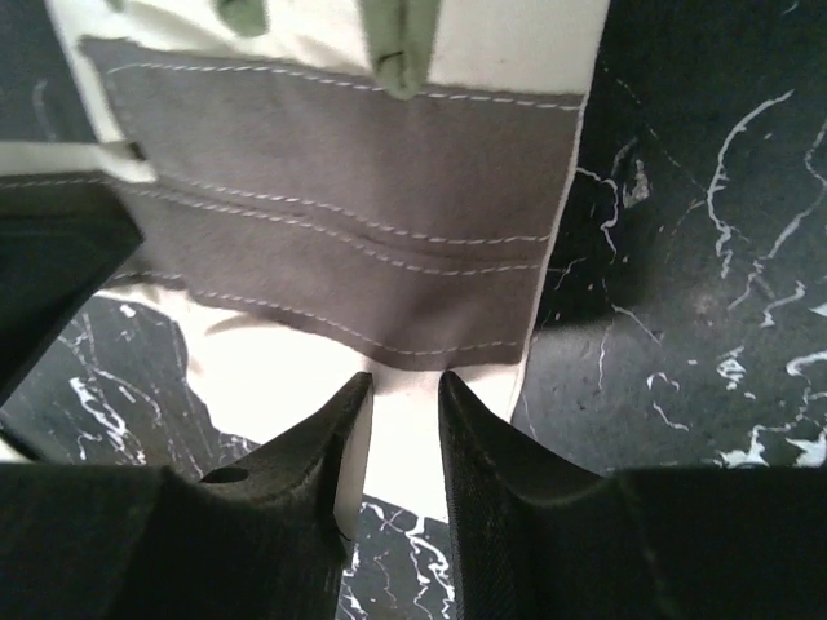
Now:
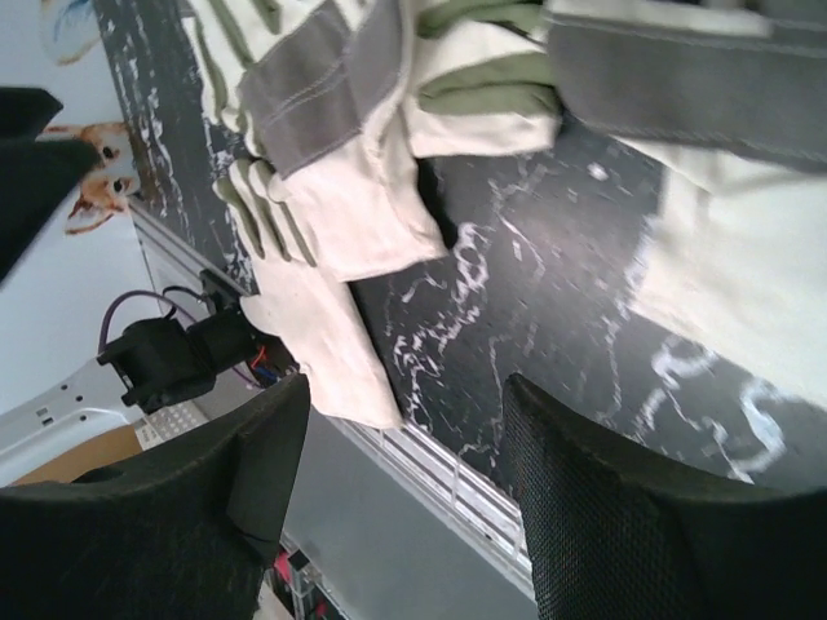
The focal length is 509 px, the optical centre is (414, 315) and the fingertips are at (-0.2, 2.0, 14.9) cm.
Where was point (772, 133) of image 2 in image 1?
[213, 282]
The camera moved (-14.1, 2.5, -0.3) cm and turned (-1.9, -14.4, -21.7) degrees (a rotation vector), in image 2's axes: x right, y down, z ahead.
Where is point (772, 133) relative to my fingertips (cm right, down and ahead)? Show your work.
Same point in image 1: (213, 282)
Lens distortion: small
With the camera's turn undone = (213, 282) rotated by (1.9, 14.4, 21.7) degrees = (374, 223)
Parallax in x = 374 - 772 = -398 px
Pixels from centre = 374 - 414 = -40 px
Depth = (focal length * move right - pixels from centre * move ahead) / parallax = (509 * (-14.1) - (-40) * (-0.3)) / (-398) = (-7176.9 - 12) / (-398) = -7188.9 / (-398) = 18.1 cm
Right of the camera ≈ 12.9 cm
Down from the camera ≈ -6.6 cm
Offset = (right, down, depth) - fingertips = (12.9, -6.6, 18.1) - (-0.2, 2.0, 14.9) = (13.1, -8.6, 3.2) cm
Between the fingers? no
